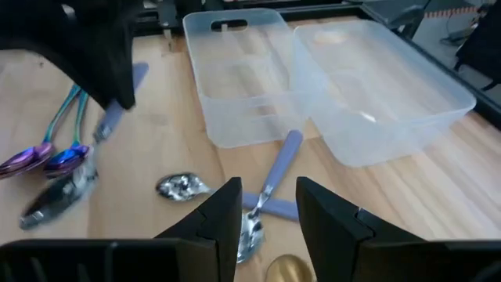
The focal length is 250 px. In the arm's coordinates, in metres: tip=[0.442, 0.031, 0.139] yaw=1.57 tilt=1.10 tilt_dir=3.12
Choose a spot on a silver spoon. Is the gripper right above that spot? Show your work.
Silver spoon: pixel (251, 230)
Spot straight below the gripper: (253, 279)
Offset right in the picture ≈ -0.001 m
Offset up in the picture ≈ 0.042 m
Picture right, in the arm's axes = (cos(yaw), sin(yaw)) = (cos(1.57), sin(1.57)) = (0.001, 1.000)
Picture up, in the arm's axes = (-sin(yaw), cos(yaw)) = (-1.000, 0.001)
Move = offset right × picture right + offset up × picture up = -0.001 × (0.001, 1.000) + 0.042 × (-1.000, 0.001) = (-0.042, -0.001) m
New position = tip + move = (0.442, 0.031) + (-0.042, -0.001) = (0.400, 0.030) m
Length of the move = √((-0.042)² + (-0.001)²) = 0.042 m
Lined up (within 0.02 m)? 0.042 ≥ 0.02, so no
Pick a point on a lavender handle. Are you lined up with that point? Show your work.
Lavender handle: pixel (293, 141)
Spot straight below the gripper: (253, 279)
Offset right in the picture ≈ 0.050 m
Offset up in the picture ≈ 0.154 m
Picture right, in the arm's axes = (cos(yaw), sin(yaw)) = (cos(1.57), sin(1.57)) = (0.001, 1.000)
Picture up, in the arm's axes = (-sin(yaw), cos(yaw)) = (-1.000, 0.001)
Move = offset right × picture right + offset up × picture up = 0.050 × (0.001, 1.000) + 0.154 × (-1.000, 0.001) = (-0.154, 0.050) m
New position = tip + move = (0.442, 0.031) + (-0.154, 0.050) = (0.288, 0.081) m
Length of the move = √((-0.154)² + 0.050²) = 0.162 m
Lined up (within 0.02 m)? 0.162 ≥ 0.02, so no
